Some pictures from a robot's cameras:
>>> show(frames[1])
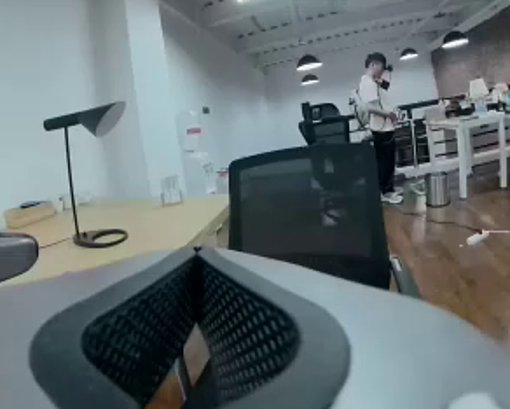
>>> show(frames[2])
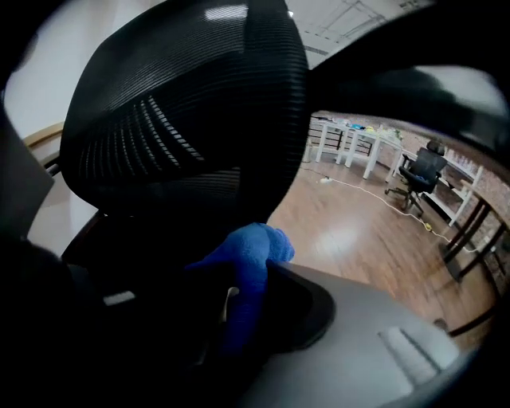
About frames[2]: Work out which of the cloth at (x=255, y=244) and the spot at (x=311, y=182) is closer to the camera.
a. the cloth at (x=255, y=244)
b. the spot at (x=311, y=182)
a
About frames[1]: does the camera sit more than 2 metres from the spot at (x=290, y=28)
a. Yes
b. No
a
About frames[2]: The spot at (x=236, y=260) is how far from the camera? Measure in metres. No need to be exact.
0.1 metres
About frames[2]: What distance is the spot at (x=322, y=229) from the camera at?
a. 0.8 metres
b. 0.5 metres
a
